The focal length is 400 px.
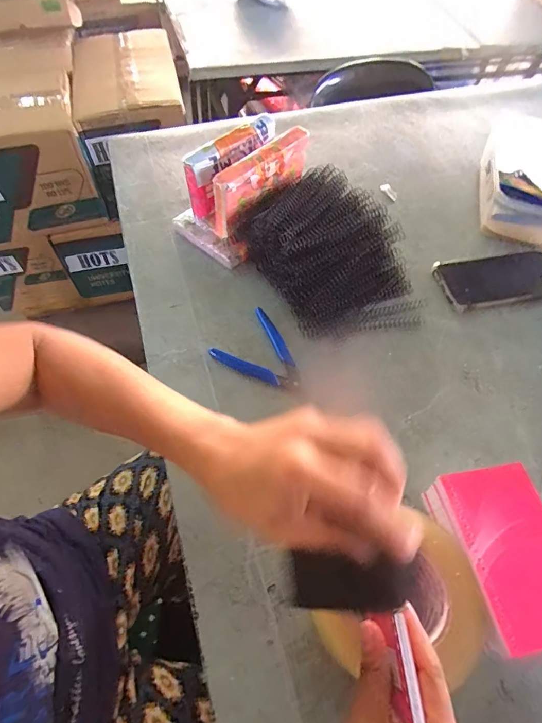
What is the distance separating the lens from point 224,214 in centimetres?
51.3

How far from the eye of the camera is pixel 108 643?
1.299ft

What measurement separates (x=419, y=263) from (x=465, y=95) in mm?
513

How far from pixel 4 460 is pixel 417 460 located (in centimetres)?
117.6

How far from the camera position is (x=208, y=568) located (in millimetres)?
363

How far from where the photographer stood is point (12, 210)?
3.706 ft

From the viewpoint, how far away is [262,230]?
487 millimetres

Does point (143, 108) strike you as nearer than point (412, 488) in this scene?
No

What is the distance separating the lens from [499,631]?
0.30 meters

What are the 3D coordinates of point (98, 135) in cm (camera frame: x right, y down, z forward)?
(-46.0, -60.4, 104.1)

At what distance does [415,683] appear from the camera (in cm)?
22.7

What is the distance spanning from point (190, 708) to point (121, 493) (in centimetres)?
24.1

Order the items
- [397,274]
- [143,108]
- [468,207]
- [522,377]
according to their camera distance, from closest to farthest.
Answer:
[522,377]
[397,274]
[468,207]
[143,108]

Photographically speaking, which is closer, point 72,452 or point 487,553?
point 487,553

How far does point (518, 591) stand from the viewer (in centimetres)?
31.5

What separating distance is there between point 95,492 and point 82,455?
733 millimetres

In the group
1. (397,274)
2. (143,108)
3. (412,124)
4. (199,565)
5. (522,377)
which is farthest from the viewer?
(143,108)

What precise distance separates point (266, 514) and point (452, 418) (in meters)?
0.31

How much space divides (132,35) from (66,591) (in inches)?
65.37

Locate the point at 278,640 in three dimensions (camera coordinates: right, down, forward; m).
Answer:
(0.006, 0.234, 0.339)

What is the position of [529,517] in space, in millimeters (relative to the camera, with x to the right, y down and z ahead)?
(215, 130, 340)

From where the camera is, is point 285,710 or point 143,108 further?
point 143,108

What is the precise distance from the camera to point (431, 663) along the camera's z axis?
0.23 m
